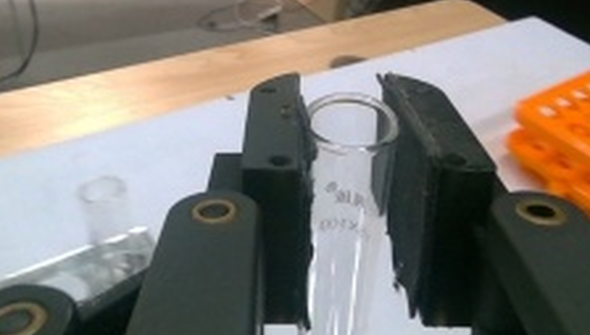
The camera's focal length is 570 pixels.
**Question:** I need to know: is the point at <59, 25> over 300 cm from the camera? Answer in JSON.
**Answer:** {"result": false}

**Question:** From this vantage point, how far off is the point at <435, 11>, in centimetres? Answer in JSON.
**Answer:** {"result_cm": 66.3}

**Question:** Find the distance between the point at <333, 170> and the camera. Use centimetres. Answer in JSON.
**Answer:** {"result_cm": 9.3}

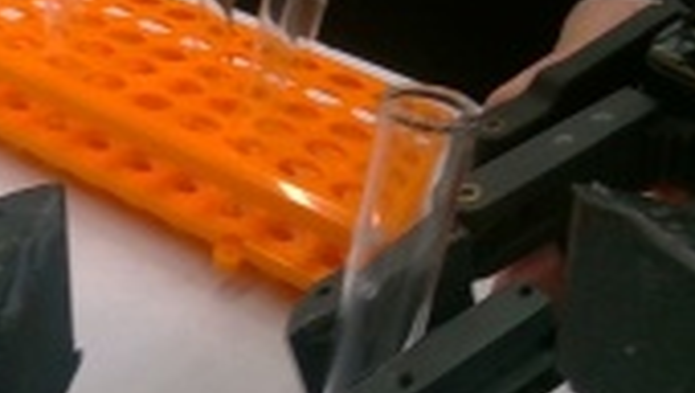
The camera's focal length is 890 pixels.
**Question:** I need to know: is the point at <353, 2> over 180 cm from the camera? Answer in JSON.
**Answer:** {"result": false}

**Question:** From this vantage point, how far off is the point at <141, 2>, in centimetres? Answer in JSON.
**Answer:** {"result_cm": 43.6}

**Question:** Find the distance between the point at <116, 38> and the camera. Use centimetres. Answer in JSON.
**Answer:** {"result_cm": 39.2}

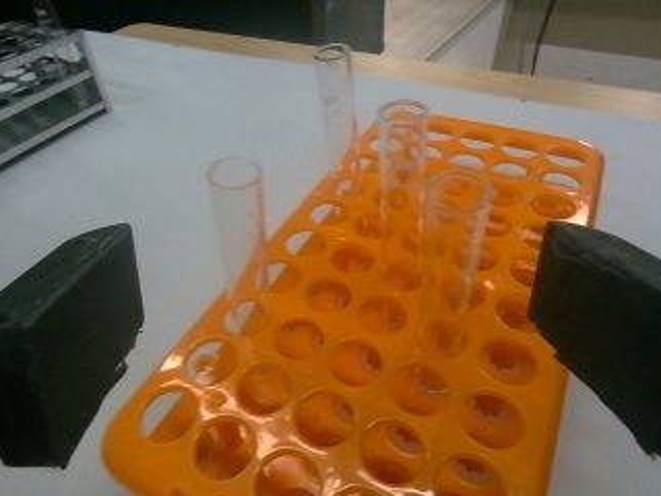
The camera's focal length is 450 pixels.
**Question:** I need to know: is the point at <222, 203> over 6 cm from the camera? Answer in JSON.
**Answer:** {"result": true}

**Question:** From this vantage point, how far off is the point at <310, 358>, in centimetres? Answer in JSON.
**Answer:** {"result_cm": 15.4}

**Question:** Find the distance between the point at <482, 36> and the camera. Use centimetres. Answer in JSON.
**Answer:** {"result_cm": 242.4}

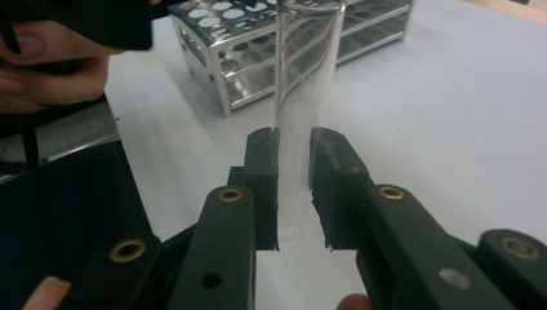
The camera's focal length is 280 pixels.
**Question:** I need to know: is the point at <328, 266> over 8 cm from the camera? Answer in JSON.
**Answer:** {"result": true}

**Question:** From this vantage point, how far off is the point at <476, 144>, in centimetres? Answer in JSON.
**Answer:** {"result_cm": 22.7}

**Question:** Find the distance between the point at <524, 194> and the camera. Use centimetres. Answer in JSON.
**Answer:** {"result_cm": 19.4}

